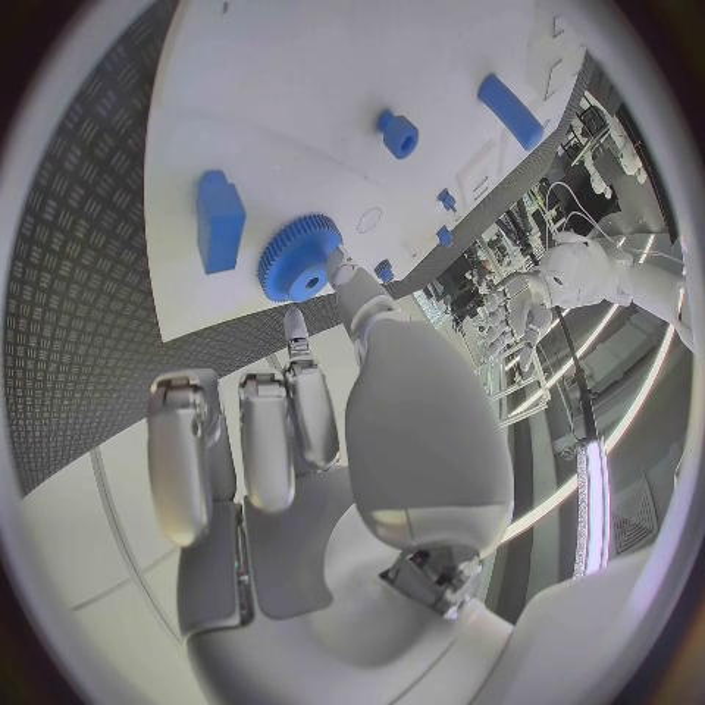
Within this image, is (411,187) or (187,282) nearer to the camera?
(187,282)

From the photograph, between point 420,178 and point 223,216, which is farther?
point 420,178

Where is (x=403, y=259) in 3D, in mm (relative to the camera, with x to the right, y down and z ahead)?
(90, -116, 287)

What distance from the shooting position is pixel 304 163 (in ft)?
0.245

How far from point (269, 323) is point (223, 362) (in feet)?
0.211

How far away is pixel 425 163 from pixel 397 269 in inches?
7.87

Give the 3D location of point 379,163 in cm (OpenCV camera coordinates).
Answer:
(2.1, -9.1, 9.8)

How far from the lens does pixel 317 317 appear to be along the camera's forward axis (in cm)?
28.9

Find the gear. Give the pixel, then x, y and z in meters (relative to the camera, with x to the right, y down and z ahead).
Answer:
(301, 257), at (-0.026, -0.045, 0.110)

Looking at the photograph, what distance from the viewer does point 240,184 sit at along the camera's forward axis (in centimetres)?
6.4

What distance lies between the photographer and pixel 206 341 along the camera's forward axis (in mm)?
146

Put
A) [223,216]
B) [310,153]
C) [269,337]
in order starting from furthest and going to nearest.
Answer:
[269,337] → [310,153] → [223,216]

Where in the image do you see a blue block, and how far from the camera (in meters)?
(222, 221), 0.048 meters

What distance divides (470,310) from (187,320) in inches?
85.53

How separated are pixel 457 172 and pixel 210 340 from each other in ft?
0.867

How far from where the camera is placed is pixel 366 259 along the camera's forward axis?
0.682 ft

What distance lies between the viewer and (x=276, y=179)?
7.3 cm

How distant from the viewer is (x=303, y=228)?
0.334 feet

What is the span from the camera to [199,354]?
0.497 ft
